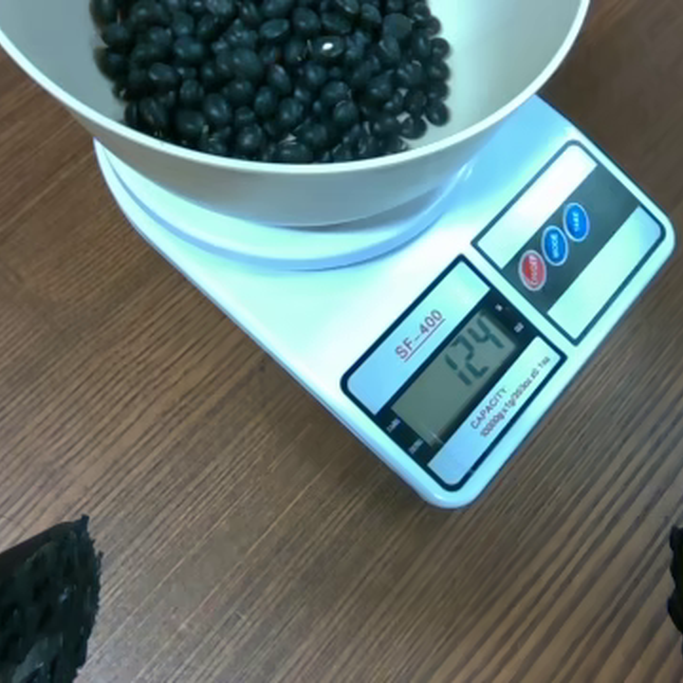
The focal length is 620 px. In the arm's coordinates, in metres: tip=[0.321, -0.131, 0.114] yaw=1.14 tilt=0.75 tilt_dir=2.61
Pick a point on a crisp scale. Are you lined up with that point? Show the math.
Crisp scale: at (437, 312)
Going straight down, the gripper lands at: (360, 541)
Error right in the picture ≈ 0.025 m
Error up in the picture ≈ 0.080 m
Picture right, in the arm's axes = (cos(yaw), sin(yaw)) = (cos(1.14), sin(1.14)) = (0.418, 0.909)
Picture up, in the arm's axes = (-sin(yaw), cos(yaw)) = (-0.909, 0.418)
Move = error right × picture right + error up × picture up = 0.025 × (0.418, 0.909) + 0.080 × (-0.909, 0.418) = (-0.062, 0.056) m
Target = tip + move = (0.321, -0.131) + (-0.062, 0.056) = (0.259, -0.075) m
Length of the move = √((-0.062)² + 0.056²) = 0.084 m
Lined up (within 0.02 m)? 0.084 ≥ 0.02, so no
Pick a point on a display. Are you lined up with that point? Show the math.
Display: at (437, 399)
Going straight down, the gripper lands at: (360, 541)
Error right in the picture ≈ 0.025 m
Error up in the picture ≈ 0.049 m
Picture right, in the arm's axes = (cos(yaw), sin(yaw)) = (cos(1.14), sin(1.14)) = (0.418, 0.909)
Picture up, in the arm's axes = (-sin(yaw), cos(yaw)) = (-0.909, 0.418)
Move = error right × picture right + error up × picture up = 0.025 × (0.418, 0.909) + 0.049 × (-0.909, 0.418) = (-0.034, 0.043) m
Target = tip + move = (0.321, -0.131) + (-0.034, 0.043) = (0.287, -0.088) m
Length of the move = √((-0.034)² + 0.043²) = 0.055 m
Lined up (within 0.02 m)? 0.055 ≥ 0.02, so no
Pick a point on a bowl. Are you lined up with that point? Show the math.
Bowl: at (513, 36)
Going straight down, the gripper lands at: (360, 541)
Error right in the picture ≈ 0.044 m
Error up in the picture ≈ 0.160 m
Picture right, in the arm's axes = (cos(yaw), sin(yaw)) = (cos(1.14), sin(1.14)) = (0.418, 0.909)
Picture up, in the arm's axes = (-sin(yaw), cos(yaw)) = (-0.909, 0.418)
Move = error right × picture right + error up × picture up = 0.044 × (0.418, 0.909) + 0.160 × (-0.909, 0.418) = (-0.127, 0.107) m
Target = tip + move = (0.321, -0.131) + (-0.127, 0.107) = (0.194, -0.024) m
Length of the move = √((-0.127)² + 0.107²) = 0.166 m
Lined up (within 0.02 m)? 0.166 ≥ 0.02, so no
